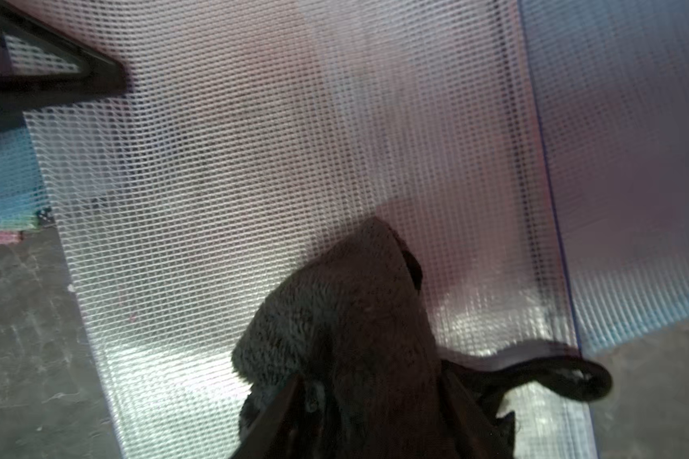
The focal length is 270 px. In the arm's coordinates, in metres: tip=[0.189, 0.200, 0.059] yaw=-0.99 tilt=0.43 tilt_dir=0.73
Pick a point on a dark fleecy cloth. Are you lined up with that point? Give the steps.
Dark fleecy cloth: at (315, 322)
Going straight down, the gripper lands at: (379, 336)
Gap right in the picture ≈ -0.021 m
Gap up in the picture ≈ 0.023 m
Picture right, in the arm's axes = (cos(yaw), sin(yaw)) = (cos(-0.99), sin(-0.99)) = (0.549, -0.836)
Picture up, in the arm's axes = (-sin(yaw), cos(yaw)) = (0.836, 0.549)
Move = gap right × picture right + gap up × picture up = -0.021 × (0.549, -0.836) + 0.023 × (0.836, 0.549) = (0.008, 0.030) m
Target = tip + move = (0.189, 0.200) + (0.008, 0.030) = (0.197, 0.230) m
Length of the move = √(0.008² + 0.030²) = 0.031 m
Lined up (within 0.02 m)? 0.031 ≥ 0.02, so no
